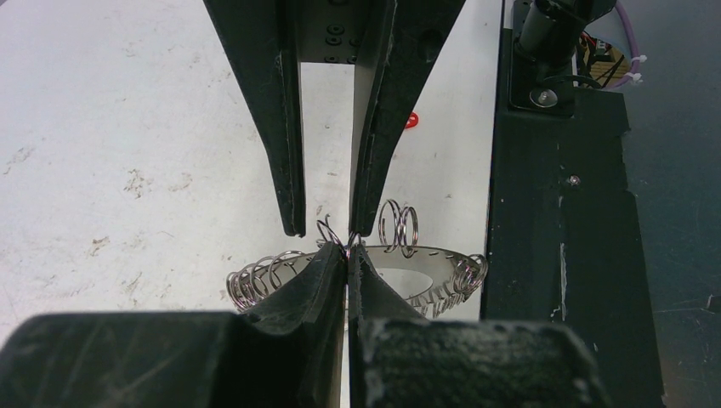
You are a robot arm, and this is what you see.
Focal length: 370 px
Pick the farther one: pixel 292,81 or pixel 195,158. Return JSON.
=> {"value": "pixel 195,158"}
Depth to pixel 275,302, please. [millimeters] No need to be exact. Return JSON.
=> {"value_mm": 85}
Could you estimate how far pixel 78,187 is from the camera in millimeters? No need to be exact. Return JSON.
=> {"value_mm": 374}
Calculate the distance from pixel 195,158 to pixel 280,149. [millimeters] No need to be exact. Return JSON.
=> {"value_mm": 302}
depth of pixel 280,149
[millimeters] No need to be exact. Return JSON.
=> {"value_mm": 124}
Give me the depth of pixel 87,18. [millimeters] No need to be exact. Return JSON.
=> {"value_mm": 510}
From the camera's point of view, is pixel 175,87 more than 750 millimetres away? Return JSON.
=> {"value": false}
